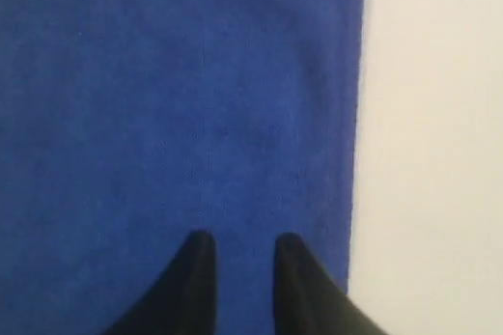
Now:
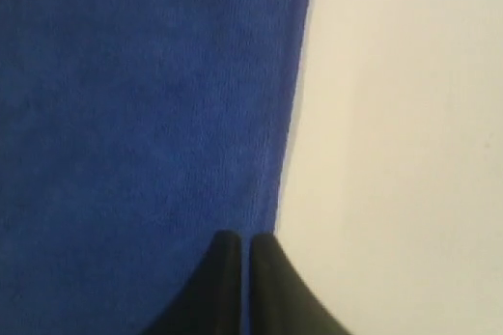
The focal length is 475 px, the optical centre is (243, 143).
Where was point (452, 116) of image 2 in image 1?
out of view
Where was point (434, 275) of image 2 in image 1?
out of view
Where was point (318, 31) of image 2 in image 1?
[377, 164]
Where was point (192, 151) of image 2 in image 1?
[252, 296]
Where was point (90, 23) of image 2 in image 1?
[142, 172]
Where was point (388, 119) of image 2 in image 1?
[466, 256]
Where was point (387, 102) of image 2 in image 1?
[463, 238]
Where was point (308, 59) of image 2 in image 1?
[369, 194]
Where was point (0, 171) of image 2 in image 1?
[59, 326]
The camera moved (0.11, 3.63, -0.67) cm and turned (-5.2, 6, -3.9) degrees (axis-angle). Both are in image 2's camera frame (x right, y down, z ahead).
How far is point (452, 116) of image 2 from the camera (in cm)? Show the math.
In image 1: out of view, so can't triangulate
Depth by eye ≈ 17.7 cm
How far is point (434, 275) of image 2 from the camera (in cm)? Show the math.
In image 1: out of view, so can't triangulate
Depth by eye ≈ 18.5 cm
